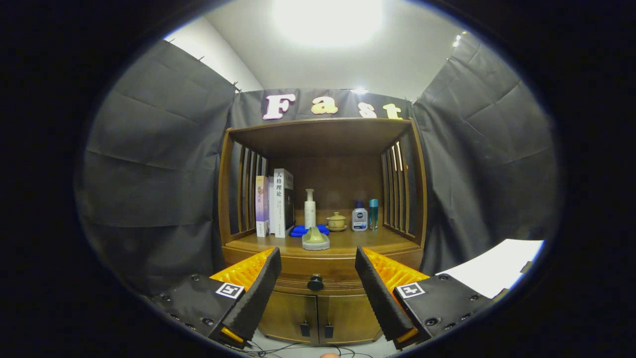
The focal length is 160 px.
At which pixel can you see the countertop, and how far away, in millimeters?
[348,243], 448 millimeters

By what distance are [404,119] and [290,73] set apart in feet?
6.376

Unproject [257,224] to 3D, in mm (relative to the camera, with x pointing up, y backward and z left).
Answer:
(-153, -507, 219)

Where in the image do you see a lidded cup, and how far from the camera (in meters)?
[336, 221], 0.606 meters

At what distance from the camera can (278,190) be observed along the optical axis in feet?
1.750

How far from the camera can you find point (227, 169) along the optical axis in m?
0.411

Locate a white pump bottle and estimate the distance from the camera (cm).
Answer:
(310, 209), 60.9 cm

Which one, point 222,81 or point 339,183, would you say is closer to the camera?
point 339,183

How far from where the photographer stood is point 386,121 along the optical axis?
38.5cm

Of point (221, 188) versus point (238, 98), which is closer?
point (221, 188)

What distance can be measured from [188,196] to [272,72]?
2477 mm

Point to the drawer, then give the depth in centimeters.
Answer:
(318, 279), 32.8 centimeters

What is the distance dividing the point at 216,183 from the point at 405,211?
1.052 metres

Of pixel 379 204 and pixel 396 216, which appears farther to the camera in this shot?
pixel 379 204

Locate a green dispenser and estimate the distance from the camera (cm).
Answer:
(315, 238), 40.2 cm

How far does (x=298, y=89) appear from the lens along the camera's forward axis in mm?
1350

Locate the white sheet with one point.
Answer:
(497,266)

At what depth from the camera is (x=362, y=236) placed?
52.6 centimetres

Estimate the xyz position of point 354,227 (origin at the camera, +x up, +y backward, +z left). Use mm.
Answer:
(-188, -603, -125)

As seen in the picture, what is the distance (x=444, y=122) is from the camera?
0.941 m

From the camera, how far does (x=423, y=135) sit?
3.880ft

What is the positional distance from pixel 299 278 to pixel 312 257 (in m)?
0.079

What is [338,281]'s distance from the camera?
337mm
